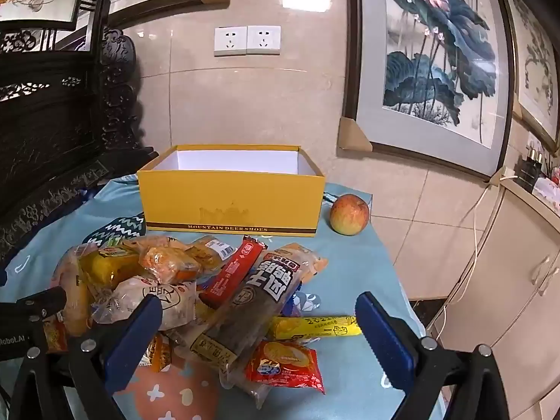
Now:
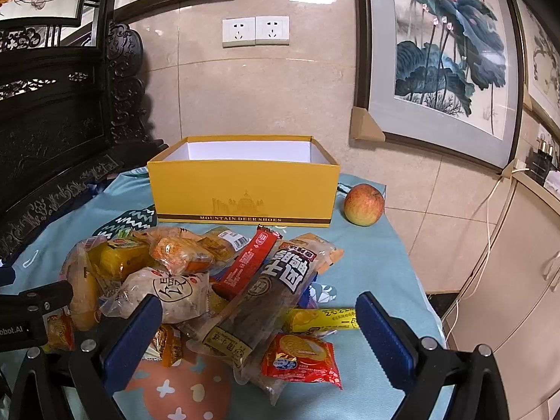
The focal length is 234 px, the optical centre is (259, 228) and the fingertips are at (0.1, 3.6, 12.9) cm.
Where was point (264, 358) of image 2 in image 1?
[249, 364]
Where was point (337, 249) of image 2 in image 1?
[321, 259]
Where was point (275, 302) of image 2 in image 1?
[259, 311]
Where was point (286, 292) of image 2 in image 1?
[269, 301]
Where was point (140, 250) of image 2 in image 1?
[130, 258]
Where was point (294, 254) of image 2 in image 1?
[278, 264]
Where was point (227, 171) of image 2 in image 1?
[215, 181]
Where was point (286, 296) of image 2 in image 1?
[270, 305]
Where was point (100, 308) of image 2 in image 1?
[92, 315]
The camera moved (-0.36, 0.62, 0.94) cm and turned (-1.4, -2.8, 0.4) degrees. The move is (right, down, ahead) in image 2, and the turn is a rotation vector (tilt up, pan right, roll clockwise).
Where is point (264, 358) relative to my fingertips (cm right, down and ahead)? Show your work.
Same point in image 1: (249, 364)
Lens distortion: too large to triangulate
Estimated depth ≈ 17.3 cm
Right of the camera ≈ 0.4 cm
Down from the camera ≈ 10.8 cm
Offset = (right, down, depth) − fingertips = (0.4, 10.8, 17.3) − (0.1, 3.6, 12.9) = (0.3, 7.2, 4.4) cm
Is that point where the fingertips would close? no
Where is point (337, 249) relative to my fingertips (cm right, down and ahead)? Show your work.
Same point in image 1: (321, 259)
Lens distortion: small
Corrected for the turn = (321, 259) rotated by (1.4, 2.8, -0.4) degrees = (333, 253)
Shift in x = 333 − 337 = -4 px, too small to triangulate
Estimated depth ≈ 32.1 cm
Right of the camera ≈ 11.1 cm
Down from the camera ≈ 3.0 cm
Offset = (right, down, depth) − fingertips = (11.1, 3.0, 32.1) − (0.1, 3.6, 12.9) = (11.0, -0.6, 19.2) cm
Is that point where the fingertips would close? no
